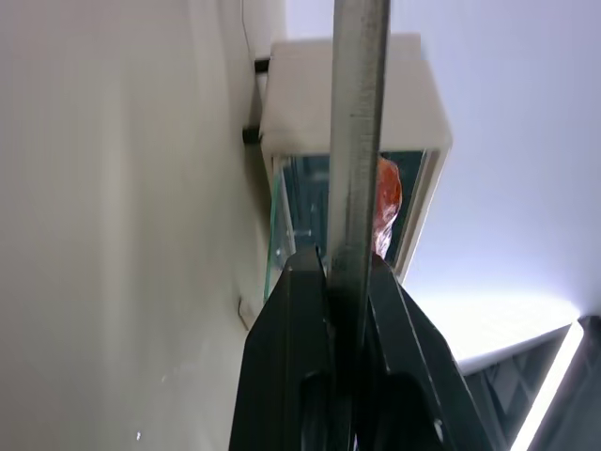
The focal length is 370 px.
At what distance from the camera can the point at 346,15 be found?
56mm

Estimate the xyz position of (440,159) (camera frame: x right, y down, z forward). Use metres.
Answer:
(0.129, -0.061, 0.333)

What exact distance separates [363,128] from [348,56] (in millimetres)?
11

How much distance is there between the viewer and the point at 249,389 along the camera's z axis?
0.057m

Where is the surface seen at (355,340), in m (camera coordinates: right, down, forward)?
(0.010, 0.020, 0.064)

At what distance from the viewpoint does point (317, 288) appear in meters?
0.069

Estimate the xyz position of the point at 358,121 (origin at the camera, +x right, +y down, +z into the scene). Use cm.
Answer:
(1.0, -1.7, 5.9)

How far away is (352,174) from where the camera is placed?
0.061 meters

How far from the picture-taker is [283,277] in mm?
75

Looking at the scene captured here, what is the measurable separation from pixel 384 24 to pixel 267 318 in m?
0.052

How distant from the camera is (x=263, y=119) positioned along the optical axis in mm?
314

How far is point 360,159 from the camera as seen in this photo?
2.37 inches

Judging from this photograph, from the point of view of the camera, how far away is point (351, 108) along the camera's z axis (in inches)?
2.34

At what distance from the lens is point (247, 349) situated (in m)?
0.063
